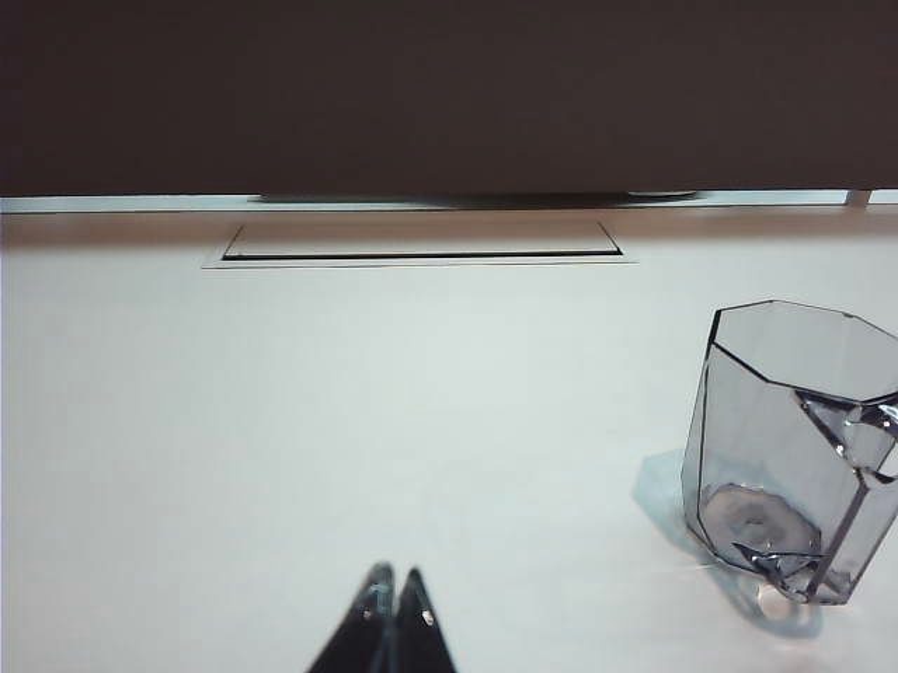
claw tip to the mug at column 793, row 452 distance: 19.1 cm
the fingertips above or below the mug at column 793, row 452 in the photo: below
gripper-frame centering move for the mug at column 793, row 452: right: 13.0 cm, then down: 7.1 cm
